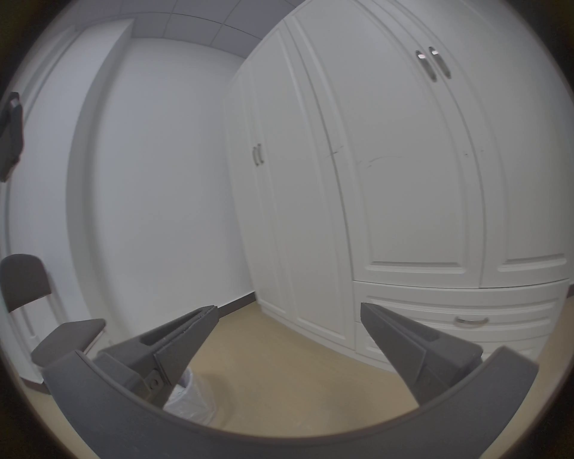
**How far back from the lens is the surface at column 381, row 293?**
0.434 m

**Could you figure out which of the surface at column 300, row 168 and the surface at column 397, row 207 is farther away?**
the surface at column 300, row 168

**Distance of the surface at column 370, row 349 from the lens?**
0.493 m

